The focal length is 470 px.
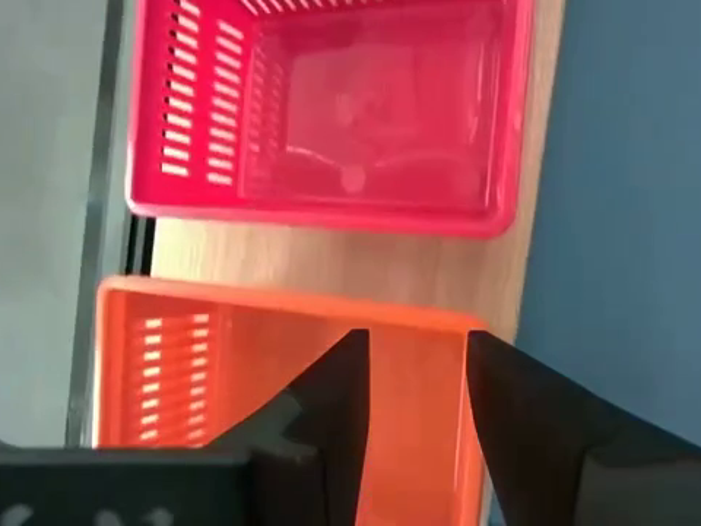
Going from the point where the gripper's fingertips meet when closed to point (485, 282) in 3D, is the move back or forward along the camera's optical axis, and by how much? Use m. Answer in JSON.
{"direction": "forward", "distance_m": 0.103}

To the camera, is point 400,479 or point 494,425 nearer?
point 494,425

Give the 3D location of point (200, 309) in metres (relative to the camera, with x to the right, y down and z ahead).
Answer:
(-0.078, 0.024, 0.254)

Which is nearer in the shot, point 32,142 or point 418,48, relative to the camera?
point 418,48

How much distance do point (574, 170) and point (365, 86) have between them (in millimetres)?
114

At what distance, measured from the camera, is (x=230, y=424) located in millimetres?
259

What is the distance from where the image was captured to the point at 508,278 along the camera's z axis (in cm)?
20.9

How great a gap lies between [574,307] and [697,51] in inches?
5.31

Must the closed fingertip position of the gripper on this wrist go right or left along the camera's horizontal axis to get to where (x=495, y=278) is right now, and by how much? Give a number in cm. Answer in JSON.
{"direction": "right", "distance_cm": 4.9}

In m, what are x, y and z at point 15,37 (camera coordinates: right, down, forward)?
(-1.138, -0.768, 1.668)

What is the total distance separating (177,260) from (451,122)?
173 millimetres

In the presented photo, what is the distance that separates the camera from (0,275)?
1.674 metres

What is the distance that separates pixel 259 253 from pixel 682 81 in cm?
22.8

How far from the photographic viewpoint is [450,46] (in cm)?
21.8

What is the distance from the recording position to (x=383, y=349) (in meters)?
0.225

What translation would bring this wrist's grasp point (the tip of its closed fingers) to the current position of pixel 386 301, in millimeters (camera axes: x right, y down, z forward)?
(1, -2, 120)

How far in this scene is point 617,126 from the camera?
229 millimetres

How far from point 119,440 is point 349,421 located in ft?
0.619

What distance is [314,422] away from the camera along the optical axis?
0.063 metres

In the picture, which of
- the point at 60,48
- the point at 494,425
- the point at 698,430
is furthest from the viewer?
the point at 60,48

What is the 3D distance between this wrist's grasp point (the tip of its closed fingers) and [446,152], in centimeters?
13.4

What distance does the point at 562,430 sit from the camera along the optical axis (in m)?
0.061

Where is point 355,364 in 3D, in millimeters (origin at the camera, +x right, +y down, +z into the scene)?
(1, 18, 85)

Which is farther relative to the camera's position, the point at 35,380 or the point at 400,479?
the point at 35,380

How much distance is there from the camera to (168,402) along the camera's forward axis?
0.241 metres

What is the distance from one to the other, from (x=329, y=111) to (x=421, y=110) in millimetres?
49

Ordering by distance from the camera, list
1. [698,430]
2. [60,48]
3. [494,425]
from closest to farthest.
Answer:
[494,425] < [698,430] < [60,48]
